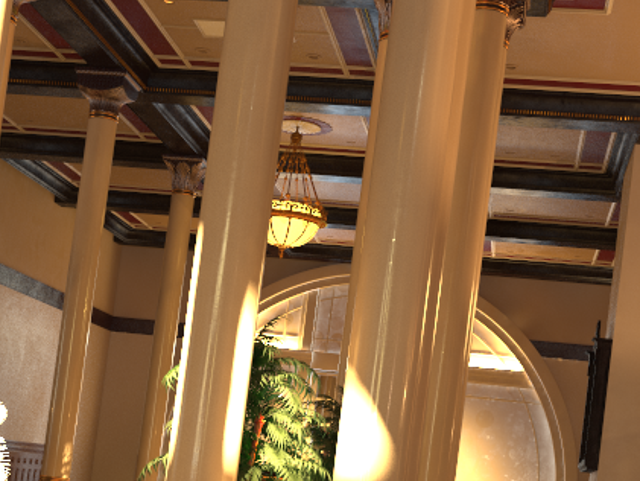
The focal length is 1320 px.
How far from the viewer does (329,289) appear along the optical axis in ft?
94.1

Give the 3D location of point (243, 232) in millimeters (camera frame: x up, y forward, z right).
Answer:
(34, 6482, -366)

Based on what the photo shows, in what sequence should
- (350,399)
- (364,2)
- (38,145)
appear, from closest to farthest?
1. (350,399)
2. (364,2)
3. (38,145)

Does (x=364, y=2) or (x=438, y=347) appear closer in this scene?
(x=438, y=347)

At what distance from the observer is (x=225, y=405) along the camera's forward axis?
6.34 metres

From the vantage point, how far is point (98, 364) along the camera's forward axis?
28.6 m

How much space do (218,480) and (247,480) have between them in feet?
2.51

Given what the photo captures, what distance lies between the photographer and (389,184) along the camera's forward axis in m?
6.40

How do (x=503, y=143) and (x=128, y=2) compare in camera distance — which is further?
(x=503, y=143)

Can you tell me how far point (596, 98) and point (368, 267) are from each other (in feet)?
34.4

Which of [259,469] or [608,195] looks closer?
[259,469]

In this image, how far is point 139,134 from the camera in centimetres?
2056

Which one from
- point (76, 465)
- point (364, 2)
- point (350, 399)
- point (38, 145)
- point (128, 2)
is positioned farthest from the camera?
point (76, 465)

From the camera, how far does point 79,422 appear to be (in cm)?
2769

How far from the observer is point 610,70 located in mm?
15429

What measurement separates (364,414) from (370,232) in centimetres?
88

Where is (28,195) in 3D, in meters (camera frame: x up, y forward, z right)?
(0.79, 24.00, -5.26)

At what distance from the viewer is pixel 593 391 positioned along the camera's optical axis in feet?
54.6

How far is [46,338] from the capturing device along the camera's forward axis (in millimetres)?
25395

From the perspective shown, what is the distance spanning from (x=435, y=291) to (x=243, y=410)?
136 centimetres

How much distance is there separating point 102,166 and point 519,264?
13.1 meters

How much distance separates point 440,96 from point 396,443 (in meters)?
1.68

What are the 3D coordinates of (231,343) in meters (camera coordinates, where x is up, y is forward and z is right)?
(-0.50, 6.39, -0.41)
